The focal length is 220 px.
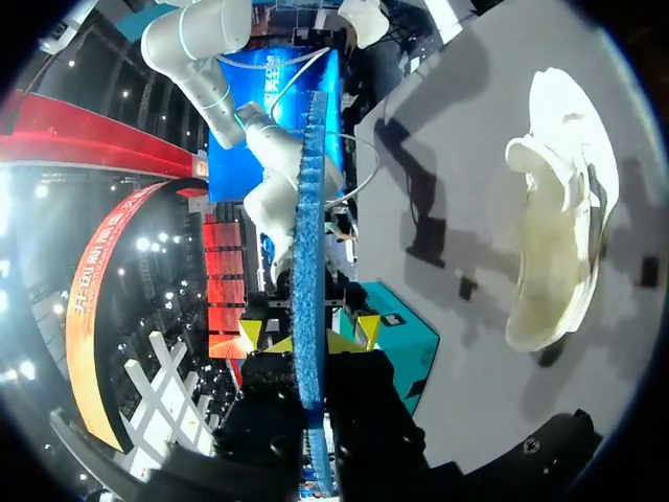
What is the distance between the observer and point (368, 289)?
689mm

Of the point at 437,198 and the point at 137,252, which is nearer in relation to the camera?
the point at 437,198

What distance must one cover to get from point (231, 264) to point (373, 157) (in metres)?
6.637

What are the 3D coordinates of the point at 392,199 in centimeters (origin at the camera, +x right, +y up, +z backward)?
(19.1, 15.0, -61.9)

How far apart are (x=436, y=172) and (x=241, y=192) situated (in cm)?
217.8

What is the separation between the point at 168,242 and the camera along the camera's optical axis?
5.154m

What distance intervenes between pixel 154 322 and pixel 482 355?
255.79 inches

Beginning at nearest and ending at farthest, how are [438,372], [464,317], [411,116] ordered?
[464,317] → [438,372] → [411,116]

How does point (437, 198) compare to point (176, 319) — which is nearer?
point (437, 198)

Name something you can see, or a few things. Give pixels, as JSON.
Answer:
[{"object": "insole", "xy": [308, 263]}]

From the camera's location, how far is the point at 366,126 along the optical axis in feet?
2.450

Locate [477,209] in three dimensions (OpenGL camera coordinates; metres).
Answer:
(0.247, 0.067, -0.300)

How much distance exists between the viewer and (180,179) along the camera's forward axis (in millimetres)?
5170

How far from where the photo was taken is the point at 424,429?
1.289 feet

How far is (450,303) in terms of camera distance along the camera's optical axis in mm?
381

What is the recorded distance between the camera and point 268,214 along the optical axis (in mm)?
347

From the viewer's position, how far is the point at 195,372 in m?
5.334

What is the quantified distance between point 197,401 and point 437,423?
7963 millimetres
